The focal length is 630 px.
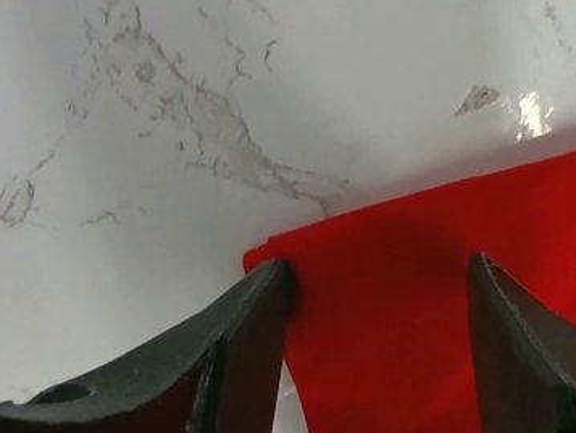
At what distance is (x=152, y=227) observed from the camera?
0.16 metres

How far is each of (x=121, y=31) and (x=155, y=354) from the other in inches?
3.16

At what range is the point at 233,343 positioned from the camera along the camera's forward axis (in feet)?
0.33

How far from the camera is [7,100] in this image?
148 millimetres

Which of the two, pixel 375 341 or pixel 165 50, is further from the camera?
pixel 375 341

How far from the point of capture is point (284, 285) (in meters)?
0.14

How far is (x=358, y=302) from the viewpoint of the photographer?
162mm

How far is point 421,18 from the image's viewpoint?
0.14m

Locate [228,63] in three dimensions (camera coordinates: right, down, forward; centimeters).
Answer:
(-1.3, -3.5, 14.6)

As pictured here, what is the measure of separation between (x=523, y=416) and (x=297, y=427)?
9.5 centimetres

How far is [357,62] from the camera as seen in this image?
5.79 inches

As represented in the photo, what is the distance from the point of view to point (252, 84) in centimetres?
14.8

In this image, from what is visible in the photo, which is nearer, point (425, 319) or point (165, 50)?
point (165, 50)

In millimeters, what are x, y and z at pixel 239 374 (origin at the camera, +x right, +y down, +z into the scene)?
(-7, 25, 102)

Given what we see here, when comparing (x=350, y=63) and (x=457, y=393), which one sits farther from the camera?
(x=457, y=393)

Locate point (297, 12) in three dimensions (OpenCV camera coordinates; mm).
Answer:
(2, -46, 143)

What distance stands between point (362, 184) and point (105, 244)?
63mm

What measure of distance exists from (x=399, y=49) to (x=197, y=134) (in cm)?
5.1

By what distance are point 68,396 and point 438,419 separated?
12.3 cm

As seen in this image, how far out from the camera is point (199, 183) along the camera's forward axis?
0.15 meters
